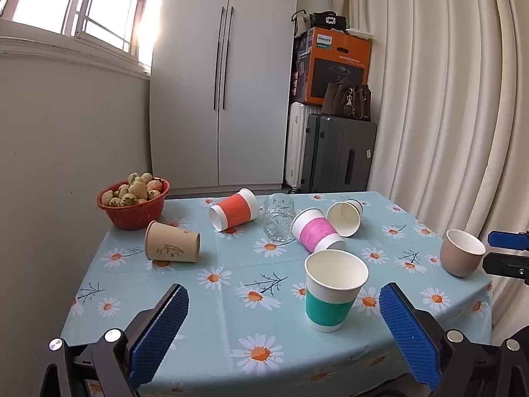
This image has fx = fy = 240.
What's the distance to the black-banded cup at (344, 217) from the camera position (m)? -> Roughly 0.503 meters from the viewpoint.
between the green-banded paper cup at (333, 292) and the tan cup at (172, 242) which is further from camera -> The tan cup lies farther out.
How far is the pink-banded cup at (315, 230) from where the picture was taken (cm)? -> The depth is 41.7 centimeters.
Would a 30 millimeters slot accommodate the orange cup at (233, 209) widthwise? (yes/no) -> No.
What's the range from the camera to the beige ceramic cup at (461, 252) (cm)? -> About 36.1 centimeters.
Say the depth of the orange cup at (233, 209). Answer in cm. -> The orange cup at (233, 209) sits about 48.0 centimeters away.
